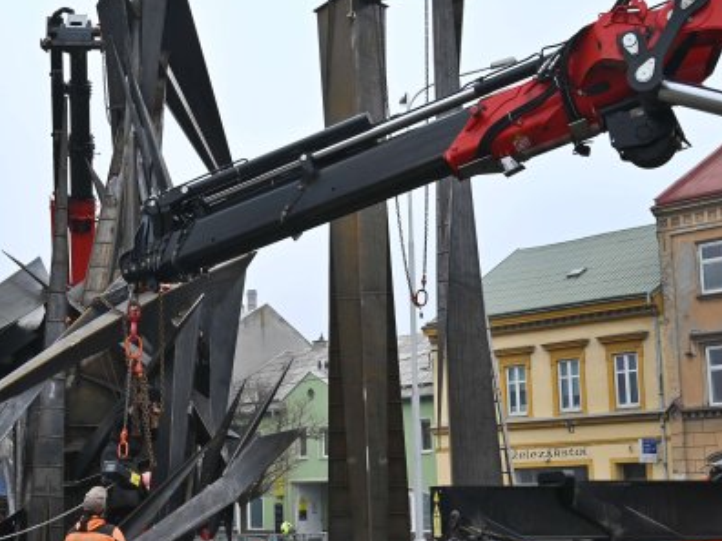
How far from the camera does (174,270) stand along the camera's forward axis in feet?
34.1

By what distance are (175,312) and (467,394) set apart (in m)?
3.15

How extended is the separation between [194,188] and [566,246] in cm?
3741

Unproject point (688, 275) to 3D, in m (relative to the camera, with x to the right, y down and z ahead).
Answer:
(9.95, 0.20, 39.94)

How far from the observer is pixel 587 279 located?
43585mm

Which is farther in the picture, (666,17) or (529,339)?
(529,339)

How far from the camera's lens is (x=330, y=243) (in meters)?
13.2

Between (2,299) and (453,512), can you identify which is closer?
(453,512)

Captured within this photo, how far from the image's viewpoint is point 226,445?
1371 cm

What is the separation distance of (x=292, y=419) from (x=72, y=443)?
1493 inches

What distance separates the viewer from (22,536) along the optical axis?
12458mm

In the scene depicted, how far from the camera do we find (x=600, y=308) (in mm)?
41598

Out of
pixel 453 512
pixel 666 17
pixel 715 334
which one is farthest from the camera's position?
pixel 715 334

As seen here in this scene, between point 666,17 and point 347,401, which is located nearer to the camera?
point 666,17

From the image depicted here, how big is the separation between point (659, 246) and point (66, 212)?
1252 inches

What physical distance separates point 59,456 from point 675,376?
3045 centimetres

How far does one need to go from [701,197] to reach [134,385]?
101 ft

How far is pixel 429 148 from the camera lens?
9.02m

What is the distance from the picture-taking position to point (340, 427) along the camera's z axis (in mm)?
12978

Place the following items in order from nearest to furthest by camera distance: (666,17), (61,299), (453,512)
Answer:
(666,17) < (453,512) < (61,299)

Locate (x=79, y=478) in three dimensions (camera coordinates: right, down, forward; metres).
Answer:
(-2.96, 2.19, 13.02)

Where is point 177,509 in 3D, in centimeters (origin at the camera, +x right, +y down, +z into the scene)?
(-164, 214, 1116)

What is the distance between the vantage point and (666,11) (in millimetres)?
8224
